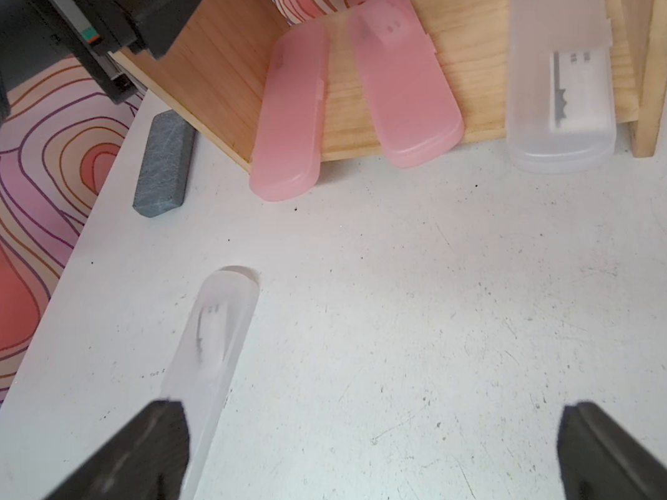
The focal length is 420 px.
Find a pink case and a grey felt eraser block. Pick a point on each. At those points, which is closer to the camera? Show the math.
Pink case: pixel (409, 96), depth ≈ 38.5 cm
Grey felt eraser block: pixel (160, 192), depth ≈ 57.9 cm
Comparison: 38.5 < 57.9
Answer: pink case
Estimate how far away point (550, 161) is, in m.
0.306
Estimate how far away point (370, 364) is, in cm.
37.0
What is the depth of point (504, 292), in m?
0.353
